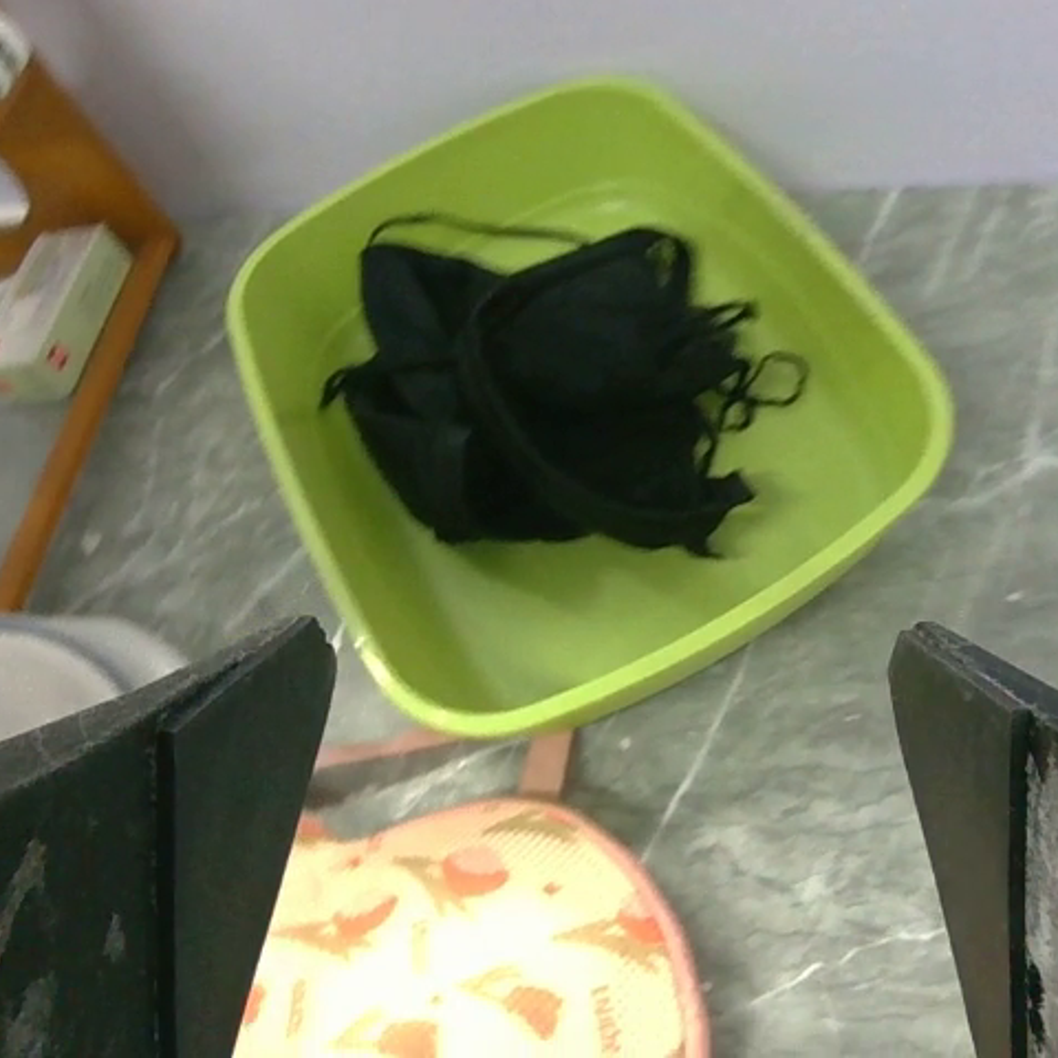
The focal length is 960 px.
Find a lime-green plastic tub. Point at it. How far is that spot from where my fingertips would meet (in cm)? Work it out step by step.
Where the fingertips would meet: pixel (608, 644), depth ≈ 14.9 cm
Lime-green plastic tub: pixel (521, 638), depth ≈ 47.8 cm
Forward = object depth - fingertip depth = 47.8 - 14.9 = 32.9 cm
Right of the fingertips ≈ -5.6 cm
Down from the fingertips ≈ 3.8 cm
Total distance = sqrt(forward^2 + right^2 + down^2) = sqrt(32.9^2 + (-5.6)^2 + 3.8^2) = 33.6 cm
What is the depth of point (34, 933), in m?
0.077
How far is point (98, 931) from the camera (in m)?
0.086
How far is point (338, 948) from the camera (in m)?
0.372
